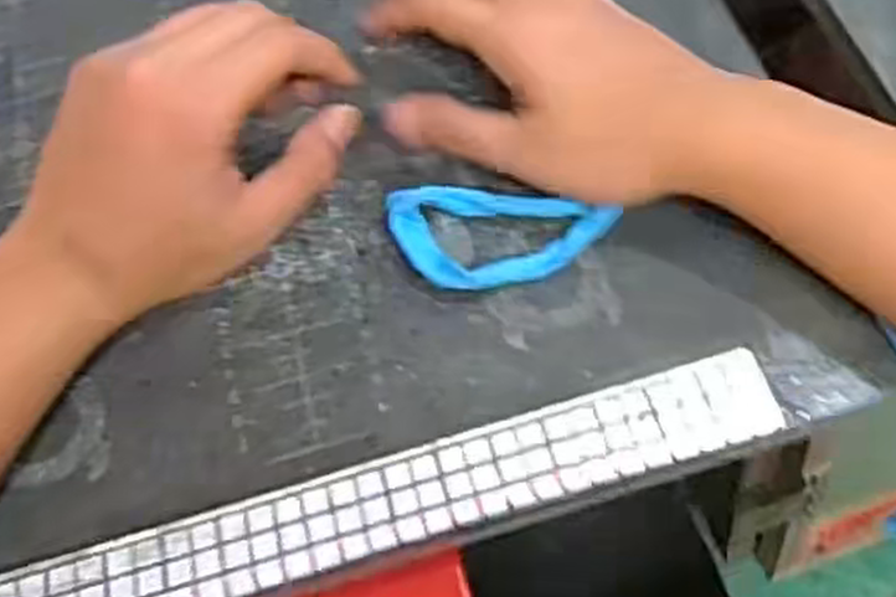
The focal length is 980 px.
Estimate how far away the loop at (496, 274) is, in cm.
38.8
